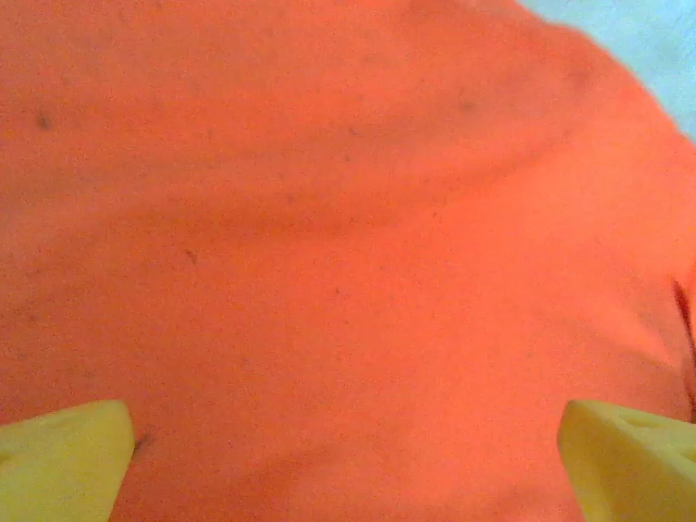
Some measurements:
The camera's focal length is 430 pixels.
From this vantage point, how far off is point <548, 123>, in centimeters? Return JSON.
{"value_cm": 24.3}
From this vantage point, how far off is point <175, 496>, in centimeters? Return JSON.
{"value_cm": 13.5}
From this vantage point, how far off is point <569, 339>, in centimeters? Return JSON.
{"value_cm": 24.1}
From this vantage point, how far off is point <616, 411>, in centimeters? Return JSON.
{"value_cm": 8.3}
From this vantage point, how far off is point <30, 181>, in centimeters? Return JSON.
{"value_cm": 12.5}
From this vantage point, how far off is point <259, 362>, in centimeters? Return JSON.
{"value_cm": 15.2}
